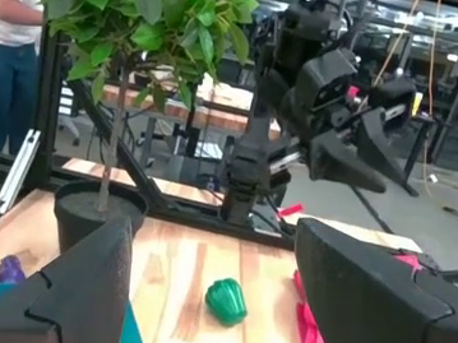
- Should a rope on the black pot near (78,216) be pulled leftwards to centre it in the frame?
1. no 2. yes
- 1.
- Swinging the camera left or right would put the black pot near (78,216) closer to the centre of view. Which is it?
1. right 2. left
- 2.
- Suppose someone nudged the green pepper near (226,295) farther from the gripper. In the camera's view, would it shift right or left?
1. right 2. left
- 1.
